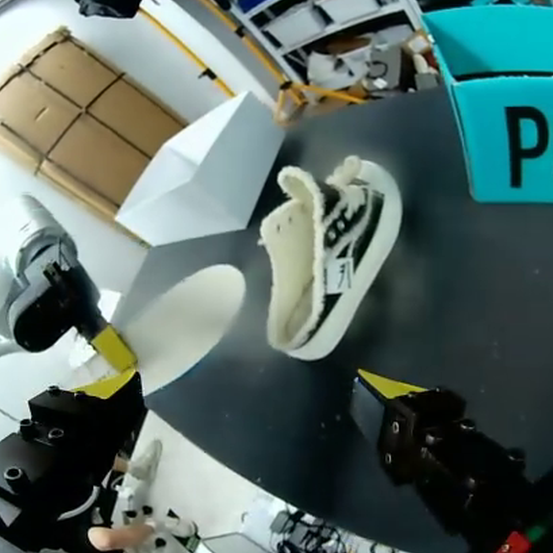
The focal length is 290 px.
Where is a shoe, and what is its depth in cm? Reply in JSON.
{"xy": [330, 238], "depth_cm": 26.0}
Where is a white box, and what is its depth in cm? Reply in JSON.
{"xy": [200, 184], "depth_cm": 44.7}
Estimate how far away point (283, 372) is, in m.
0.32
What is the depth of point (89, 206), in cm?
129.1
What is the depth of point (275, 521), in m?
0.69
